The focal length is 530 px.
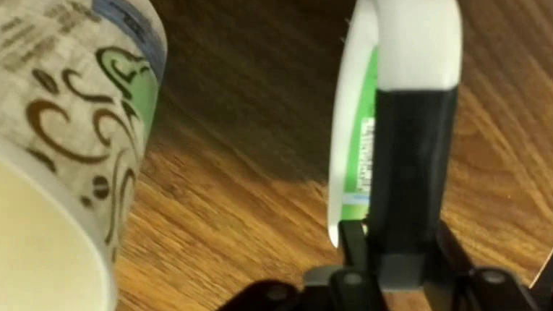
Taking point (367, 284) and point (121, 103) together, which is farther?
point (121, 103)

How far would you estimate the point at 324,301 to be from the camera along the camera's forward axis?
12.4 centimetres

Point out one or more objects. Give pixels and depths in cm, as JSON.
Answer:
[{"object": "white hand brush", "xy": [416, 78], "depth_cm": 12.4}]

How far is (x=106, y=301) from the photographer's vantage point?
0.388 ft

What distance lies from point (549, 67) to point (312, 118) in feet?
0.31

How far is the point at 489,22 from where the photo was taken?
19.5 cm

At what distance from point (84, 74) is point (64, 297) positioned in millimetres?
58

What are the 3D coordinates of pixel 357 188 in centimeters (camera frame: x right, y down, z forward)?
(2.9, 1.2, 18.8)

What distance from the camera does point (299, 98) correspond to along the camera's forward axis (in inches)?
8.62

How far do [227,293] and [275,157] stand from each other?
0.10 meters

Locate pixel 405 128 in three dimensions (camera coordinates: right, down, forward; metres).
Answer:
(0.032, -0.007, 0.129)

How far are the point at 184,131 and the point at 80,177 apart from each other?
0.12 meters

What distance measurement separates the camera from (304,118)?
0.22 m

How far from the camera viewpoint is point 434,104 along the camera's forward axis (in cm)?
12.6

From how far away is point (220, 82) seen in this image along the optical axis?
21.7 centimetres

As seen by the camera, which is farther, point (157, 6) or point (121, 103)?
point (157, 6)

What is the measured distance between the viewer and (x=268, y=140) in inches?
9.12
